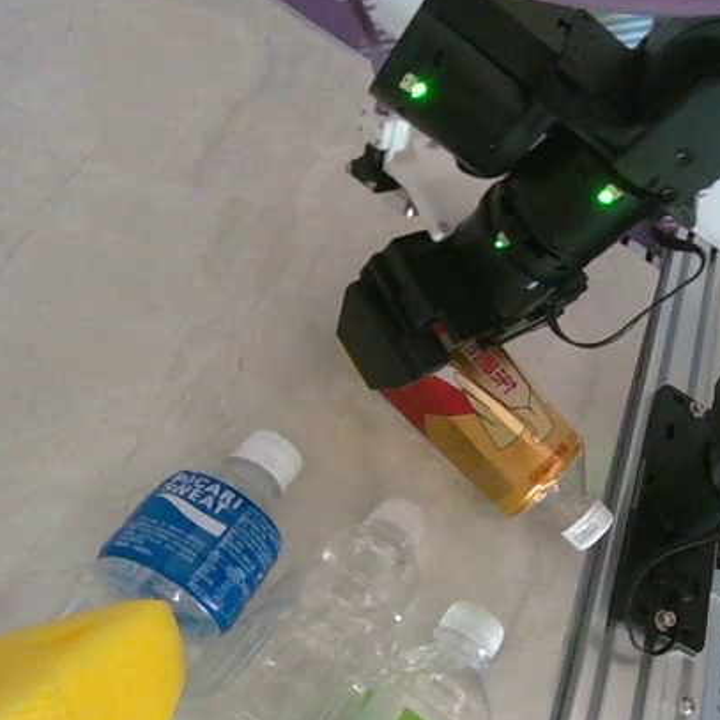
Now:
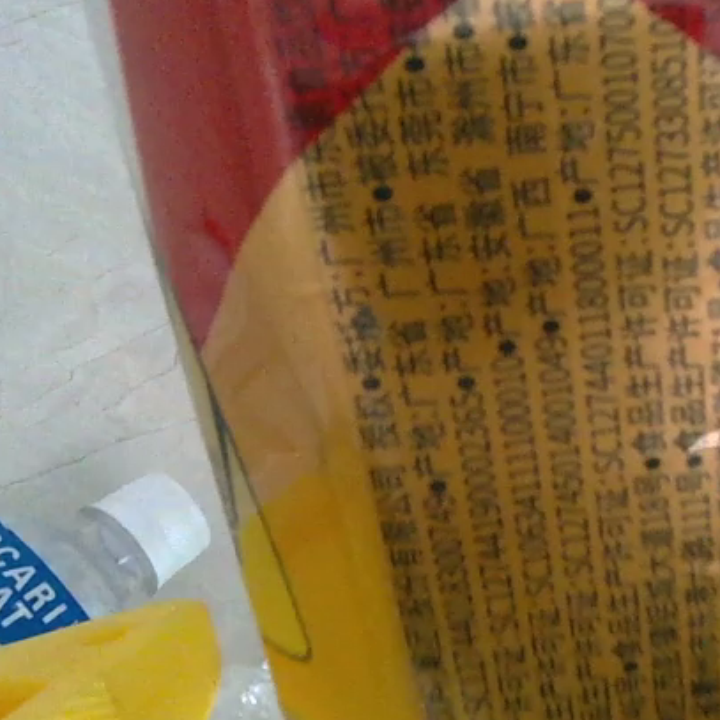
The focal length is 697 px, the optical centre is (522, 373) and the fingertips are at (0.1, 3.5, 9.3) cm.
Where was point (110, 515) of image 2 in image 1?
[245, 459]
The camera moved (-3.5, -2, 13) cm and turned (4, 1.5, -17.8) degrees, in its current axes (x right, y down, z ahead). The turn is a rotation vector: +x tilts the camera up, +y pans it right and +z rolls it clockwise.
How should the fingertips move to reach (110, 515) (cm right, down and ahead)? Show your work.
Match in image 1: (245, 459)
Lens distortion: small
Without the rotation = (245, 459) rotated by (-4, -1.5, 17.8) degrees = (201, 416)
Disparity in y = 416 - 515 = -99 px
Pixels from centre = 416 - 373 = 43 px
Depth = (focal length · move down - pixels from centre · move ahead) / disparity = (697 · (-2) - 43 · 13) / (-99) = (-1394 - 559) / (-99) = -1953 / (-99) = 19.7 cm
Right of the camera ≈ -11.8 cm
Down from the camera ≈ 4.1 cm
Offset = (right, down, depth) - fingertips = (-11.8, 4.1, 19.7) - (0.1, 3.5, 9.3) = (-11.9, 0.6, 10.4) cm
Is that point where the fingertips would close? no
